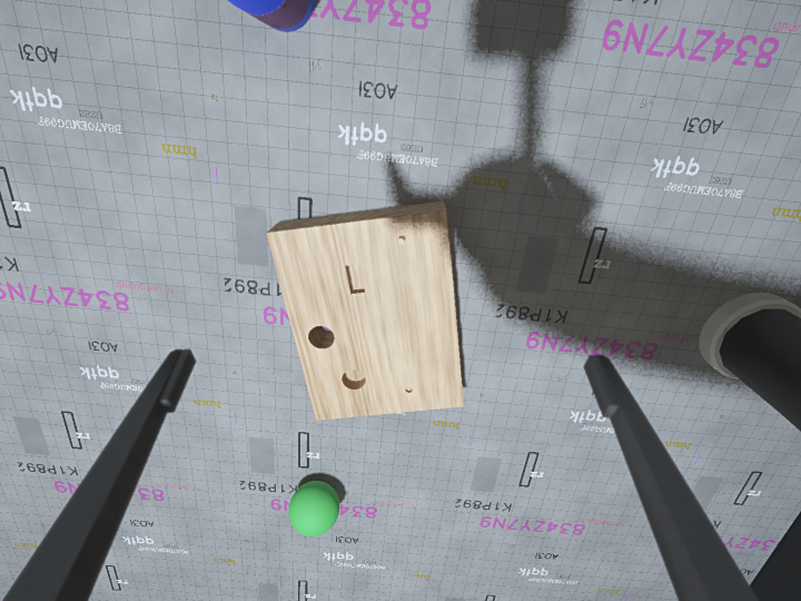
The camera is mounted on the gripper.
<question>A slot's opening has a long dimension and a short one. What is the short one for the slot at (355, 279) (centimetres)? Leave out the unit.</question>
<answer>1.3</answer>
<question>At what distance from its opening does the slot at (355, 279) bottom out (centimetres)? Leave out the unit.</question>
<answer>1.0</answer>
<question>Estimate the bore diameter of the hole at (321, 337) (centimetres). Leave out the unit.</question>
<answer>2.5</answer>
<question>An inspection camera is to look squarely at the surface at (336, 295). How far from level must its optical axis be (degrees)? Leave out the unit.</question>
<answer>90</answer>
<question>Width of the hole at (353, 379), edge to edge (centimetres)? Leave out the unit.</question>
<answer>2.4</answer>
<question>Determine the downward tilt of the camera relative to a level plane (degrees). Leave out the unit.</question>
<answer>66</answer>
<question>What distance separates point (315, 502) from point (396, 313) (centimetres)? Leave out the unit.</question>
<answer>25.3</answer>
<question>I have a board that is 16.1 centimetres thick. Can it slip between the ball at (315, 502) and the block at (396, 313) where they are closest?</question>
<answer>No</answer>
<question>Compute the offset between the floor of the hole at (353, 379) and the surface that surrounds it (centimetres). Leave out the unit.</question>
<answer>1.5</answer>
